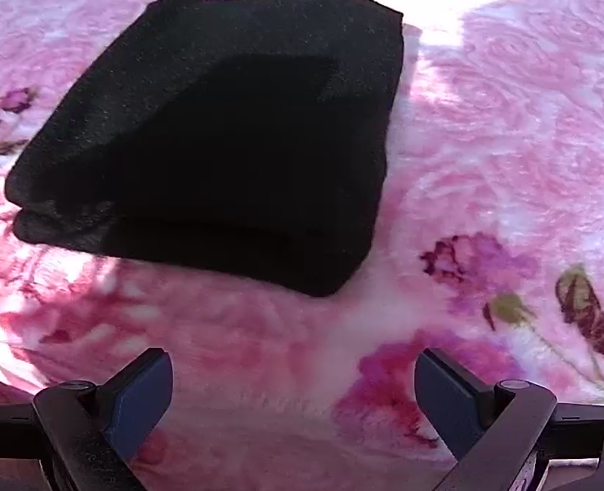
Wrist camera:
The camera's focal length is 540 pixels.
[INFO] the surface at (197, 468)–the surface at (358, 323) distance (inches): 4
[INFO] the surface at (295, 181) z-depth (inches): 12
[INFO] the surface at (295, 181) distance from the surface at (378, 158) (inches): 2
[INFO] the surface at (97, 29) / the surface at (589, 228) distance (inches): 20
